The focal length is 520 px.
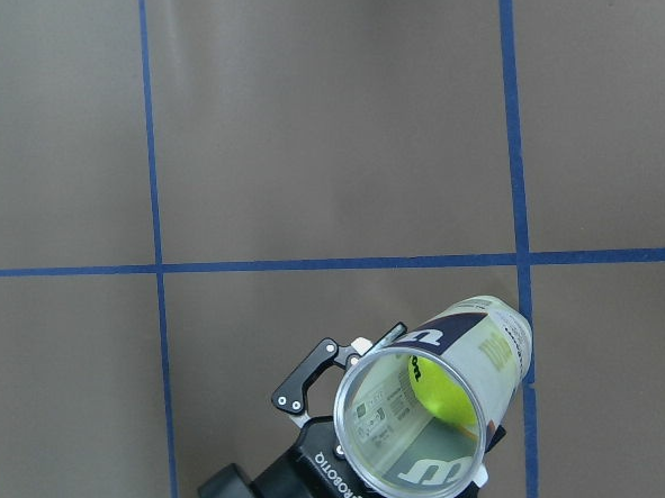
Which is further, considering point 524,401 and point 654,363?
point 524,401

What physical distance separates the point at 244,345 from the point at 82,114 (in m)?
0.366

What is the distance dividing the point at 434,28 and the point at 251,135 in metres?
0.208

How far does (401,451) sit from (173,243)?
0.391 metres

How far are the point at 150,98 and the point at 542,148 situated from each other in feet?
1.415

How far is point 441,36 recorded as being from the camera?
0.441 m

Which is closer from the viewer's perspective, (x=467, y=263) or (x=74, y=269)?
(x=467, y=263)

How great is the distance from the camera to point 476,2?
1.398ft

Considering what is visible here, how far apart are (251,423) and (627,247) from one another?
1.301 feet

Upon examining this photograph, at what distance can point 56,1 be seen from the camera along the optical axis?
662 mm

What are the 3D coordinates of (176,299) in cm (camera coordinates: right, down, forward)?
(-18.0, 5.8, 59.7)

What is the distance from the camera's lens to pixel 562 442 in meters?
0.415

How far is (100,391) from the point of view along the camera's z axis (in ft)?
2.179

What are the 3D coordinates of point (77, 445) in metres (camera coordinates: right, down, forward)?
(-0.341, 0.263, 0.690)

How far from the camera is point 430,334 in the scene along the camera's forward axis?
0.276 metres

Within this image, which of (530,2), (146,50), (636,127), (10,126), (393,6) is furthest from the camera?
(10,126)

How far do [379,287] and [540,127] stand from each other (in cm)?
19.1

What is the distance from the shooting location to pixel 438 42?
0.443 m

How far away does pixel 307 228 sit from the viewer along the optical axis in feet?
1.678

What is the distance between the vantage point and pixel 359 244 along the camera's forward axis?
19.17 inches

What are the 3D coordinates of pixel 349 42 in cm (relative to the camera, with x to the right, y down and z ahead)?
(1.6, -19.2, 48.0)

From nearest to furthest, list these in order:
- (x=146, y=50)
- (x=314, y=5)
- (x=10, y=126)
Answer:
1. (x=314, y=5)
2. (x=146, y=50)
3. (x=10, y=126)
